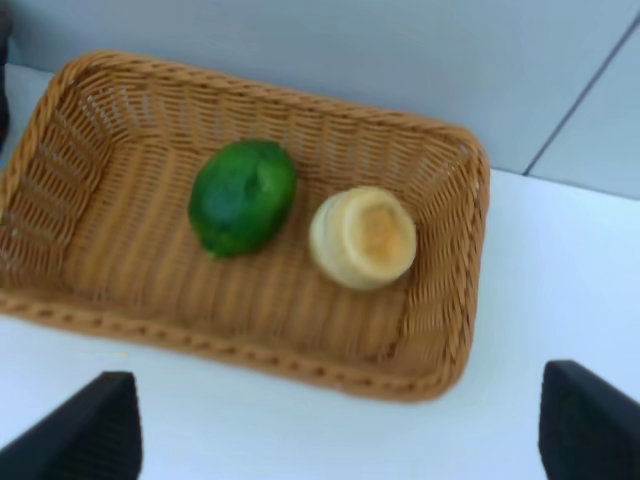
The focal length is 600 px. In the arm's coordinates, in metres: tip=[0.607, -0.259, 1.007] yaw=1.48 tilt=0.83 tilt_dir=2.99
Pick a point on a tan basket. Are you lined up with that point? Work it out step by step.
Tan basket: at (251, 345)
Where the gripper would land if lowered vertically: below the picture
Offset right in the picture ≈ -0.027 m
Offset up in the picture ≈ 0.070 m
Picture right, in the arm's axes = (cos(yaw), sin(yaw)) = (cos(1.48), sin(1.48)) = (0.091, 0.996)
Picture up, in the arm's axes = (-sin(yaw), cos(yaw)) = (-0.996, 0.091)
Move = offset right × picture right + offset up × picture up = -0.027 × (0.091, 0.996) + 0.070 × (-0.996, 0.091) = (-0.072, -0.021) m
Target = tip + move = (0.607, -0.259) + (-0.072, -0.021) = (0.535, -0.280) m
Length of the move = √((-0.072)² + (-0.021)²) = 0.075 m
Lined up (within 0.02 m)? 0.075 ≥ 0.02, so no
